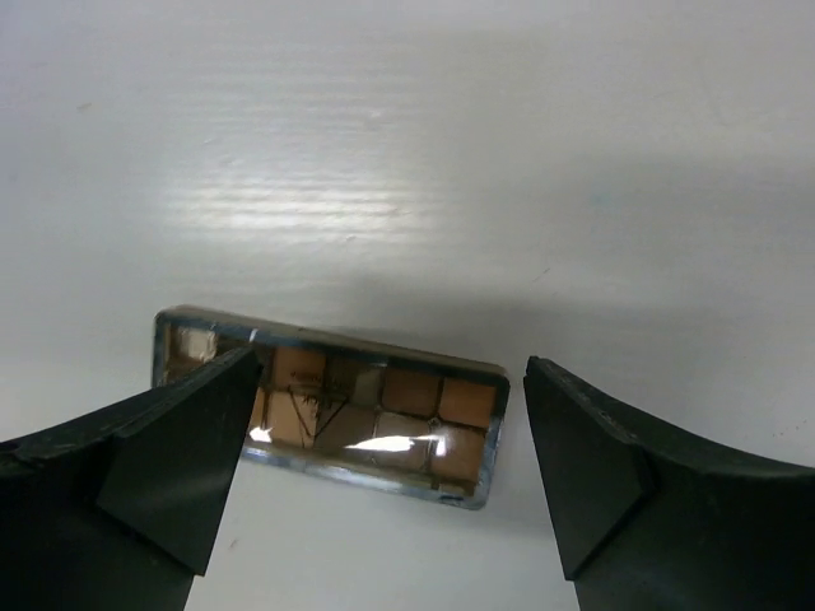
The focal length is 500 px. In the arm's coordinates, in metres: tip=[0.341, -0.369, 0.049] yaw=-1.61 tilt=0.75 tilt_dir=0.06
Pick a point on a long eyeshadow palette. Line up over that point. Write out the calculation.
Long eyeshadow palette: pixel (371, 407)
Where the gripper would land: (399, 343)
Error right in the picture: about -0.010 m
Error up in the picture: about -0.023 m
Picture right, in the arm's axes = (cos(yaw), sin(yaw)) = (cos(-1.61), sin(-1.61)) = (-0.039, -0.999)
Picture up, in the arm's axes = (-sin(yaw), cos(yaw)) = (0.999, -0.039)
Move = error right * picture right + error up * picture up = -0.010 * (-0.039, -0.999) + (-0.023) * (0.999, -0.039) = (-0.023, 0.011) m
New position = tip + move = (0.341, -0.369) + (-0.023, 0.011) = (0.318, -0.358) m
Distance to move = sqrt((-0.023)^2 + 0.011^2) = 0.025 m
Lined up already (within 0.02 m)? 0.025 >= 0.02, so no
